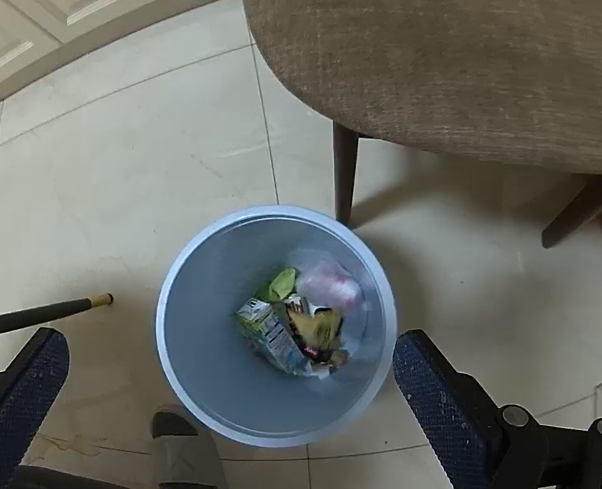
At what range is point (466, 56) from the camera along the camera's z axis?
201 millimetres

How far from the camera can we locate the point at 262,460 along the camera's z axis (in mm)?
616

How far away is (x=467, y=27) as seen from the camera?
0.20 meters

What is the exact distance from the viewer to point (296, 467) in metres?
0.61

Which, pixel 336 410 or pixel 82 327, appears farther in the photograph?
pixel 82 327

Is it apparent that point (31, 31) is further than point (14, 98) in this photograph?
No

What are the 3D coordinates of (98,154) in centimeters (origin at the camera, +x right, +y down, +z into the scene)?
(-43.5, -19.6, 74.3)

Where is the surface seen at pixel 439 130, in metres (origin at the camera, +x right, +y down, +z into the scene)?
(0.078, -0.061, 0.199)

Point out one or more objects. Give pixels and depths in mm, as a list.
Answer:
- pale blue bin (382, 321): 395 mm
- trash (297, 321): 572 mm
- wooden chair (471, 6): 207 mm
- tiled floor (105, 169): 735 mm

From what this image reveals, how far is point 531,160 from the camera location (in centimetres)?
19.3

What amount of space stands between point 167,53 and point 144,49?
0.07m

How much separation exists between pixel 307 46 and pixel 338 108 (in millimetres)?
47

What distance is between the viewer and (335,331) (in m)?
0.58

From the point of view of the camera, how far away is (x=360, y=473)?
0.59m

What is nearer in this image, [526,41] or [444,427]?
[444,427]

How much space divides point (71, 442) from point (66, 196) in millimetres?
567

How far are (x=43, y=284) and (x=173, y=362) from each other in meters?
0.56

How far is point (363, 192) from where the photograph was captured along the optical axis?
2.147ft
